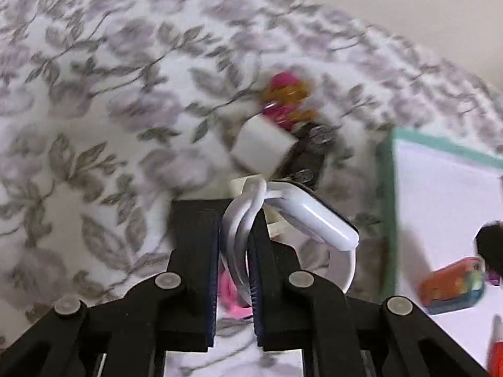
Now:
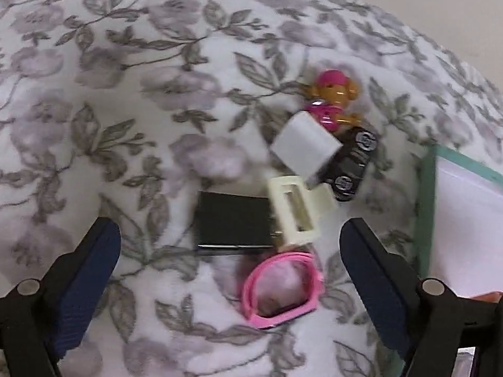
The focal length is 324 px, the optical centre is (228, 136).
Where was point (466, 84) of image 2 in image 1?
[421, 66]
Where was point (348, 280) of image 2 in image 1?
[321, 266]
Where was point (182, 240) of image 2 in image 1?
[160, 247]
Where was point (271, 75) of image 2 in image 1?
[226, 85]
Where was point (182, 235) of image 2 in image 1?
[159, 242]
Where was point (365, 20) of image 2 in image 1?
[314, 19]
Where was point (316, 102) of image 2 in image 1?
[270, 105]
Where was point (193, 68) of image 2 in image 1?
[153, 88]
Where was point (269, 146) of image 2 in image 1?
[230, 151]
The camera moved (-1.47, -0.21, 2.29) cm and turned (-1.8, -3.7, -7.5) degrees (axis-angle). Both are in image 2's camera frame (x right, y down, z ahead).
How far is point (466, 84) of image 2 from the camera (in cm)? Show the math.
In image 1: (421, 66)
Lens distortion: too large to triangulate
Estimated depth ≈ 36.8 cm
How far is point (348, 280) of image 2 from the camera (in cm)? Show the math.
In image 1: (321, 266)
Lens distortion: too large to triangulate
Estimated depth ≈ 22.6 cm
